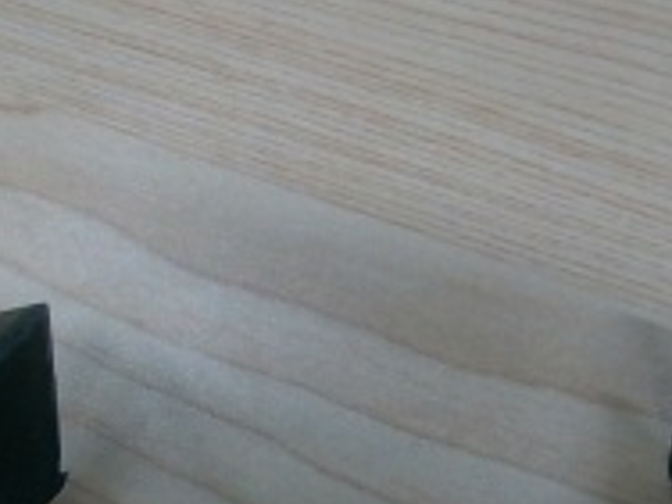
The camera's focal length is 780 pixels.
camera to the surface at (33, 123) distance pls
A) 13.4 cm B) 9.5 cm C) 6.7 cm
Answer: A) 13.4 cm
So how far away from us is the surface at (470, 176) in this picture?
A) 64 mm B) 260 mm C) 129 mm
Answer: C) 129 mm
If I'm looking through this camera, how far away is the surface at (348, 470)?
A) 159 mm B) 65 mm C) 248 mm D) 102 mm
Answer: D) 102 mm
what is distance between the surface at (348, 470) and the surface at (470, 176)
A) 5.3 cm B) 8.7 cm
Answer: A) 5.3 cm
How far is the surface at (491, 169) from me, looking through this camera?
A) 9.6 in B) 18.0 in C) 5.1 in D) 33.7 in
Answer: C) 5.1 in
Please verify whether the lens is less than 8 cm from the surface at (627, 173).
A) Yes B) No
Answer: B) No
